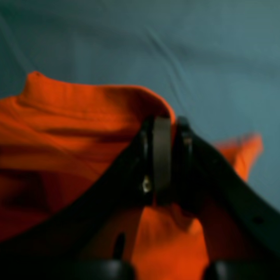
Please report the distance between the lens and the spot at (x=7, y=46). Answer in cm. 31.0 centimeters from the camera.
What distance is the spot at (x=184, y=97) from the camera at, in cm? Its depth is about 24.9 centimeters.
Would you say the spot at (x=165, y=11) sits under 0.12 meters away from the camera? No
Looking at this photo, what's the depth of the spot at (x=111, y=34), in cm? That's 28.5 centimeters.
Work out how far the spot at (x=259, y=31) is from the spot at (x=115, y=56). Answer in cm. I get 18.2 centimeters.
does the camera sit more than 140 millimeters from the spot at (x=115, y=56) Yes
